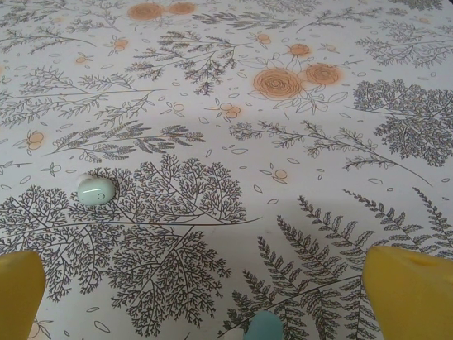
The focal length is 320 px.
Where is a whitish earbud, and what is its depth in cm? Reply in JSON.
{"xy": [97, 189], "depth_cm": 18.8}
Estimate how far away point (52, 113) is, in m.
0.251
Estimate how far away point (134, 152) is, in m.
0.223
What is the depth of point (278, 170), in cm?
21.0
